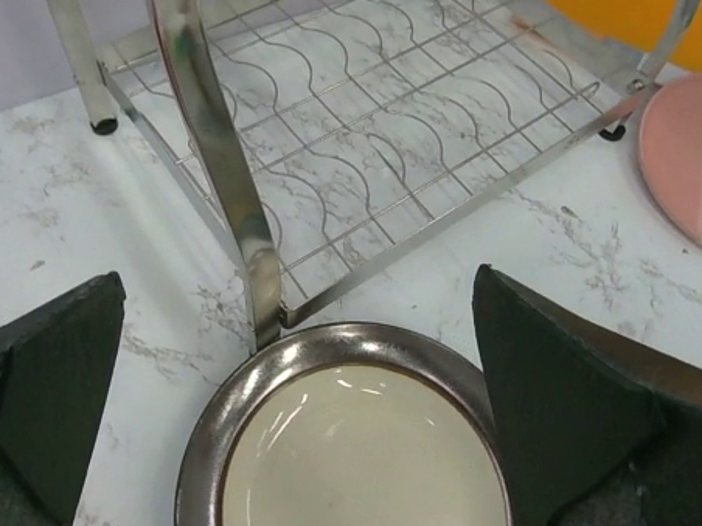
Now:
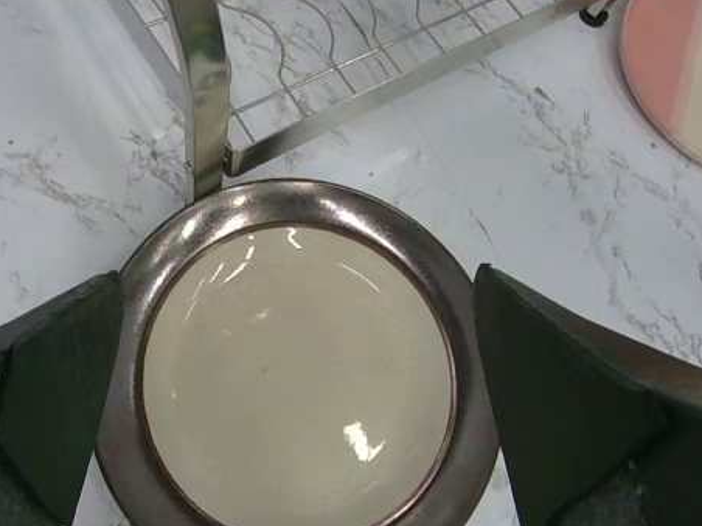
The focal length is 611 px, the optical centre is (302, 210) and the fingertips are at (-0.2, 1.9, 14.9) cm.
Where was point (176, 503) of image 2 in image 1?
out of view
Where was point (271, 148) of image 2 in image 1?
[321, 300]
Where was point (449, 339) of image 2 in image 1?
[499, 464]
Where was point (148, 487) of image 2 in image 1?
out of view
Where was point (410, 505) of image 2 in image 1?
out of view
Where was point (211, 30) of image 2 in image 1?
[255, 210]
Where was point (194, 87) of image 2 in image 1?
[246, 262]
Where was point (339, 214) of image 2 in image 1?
[385, 351]
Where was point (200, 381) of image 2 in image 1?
[274, 520]
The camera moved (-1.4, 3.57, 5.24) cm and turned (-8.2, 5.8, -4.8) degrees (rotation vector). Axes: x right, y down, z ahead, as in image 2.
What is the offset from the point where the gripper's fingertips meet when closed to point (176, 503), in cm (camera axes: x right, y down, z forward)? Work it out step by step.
Match in image 1: out of view, so can't triangulate
Depth by eye ≈ 29.6 cm
Right of the camera ≈ -6.2 cm
Down from the camera ≈ 14.4 cm
From the fingertips = (right, down, depth) − fingertips = (-6.2, 14.4, 29.6) − (-0.2, 1.9, 14.9) = (-6.0, 12.5, 14.7) cm
Is that point where the fingertips would close? no
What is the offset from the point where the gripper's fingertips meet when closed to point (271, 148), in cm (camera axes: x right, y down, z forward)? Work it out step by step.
Match in image 1: (321, 300)
Lens distortion: small
Without the rotation = (321, 300) rotated by (8.2, -5.8, 4.8) degrees = (255, 211)
Parallax in y = 211 − 148 = 63 px
Pixels from centre = 211 − 210 = 1 px
Depth = (focal length × move down − pixels from centre × move ahead) / parallax = (611 × 3.57 − 1 × 5.24) / 63 = (2181.27 − 5.24) / 63 = 2176.03 / 63 = 34.5 cm
Right of the camera = (x − centre x) × depth / focal length = (271 − 302) × 34.5 / 611 = -1.8 cm
Down from the camera = (y − centre y) × depth / focal length = (148 − 210) × 34.5 / 611 = -3.5 cm
From the fingertips = (right, down, depth) − fingertips = (-1.8, -3.5, 34.5) − (-0.2, 1.9, 14.9) = (-1.6, -5.4, 19.6) cm
Is that point where the fingertips would close? no
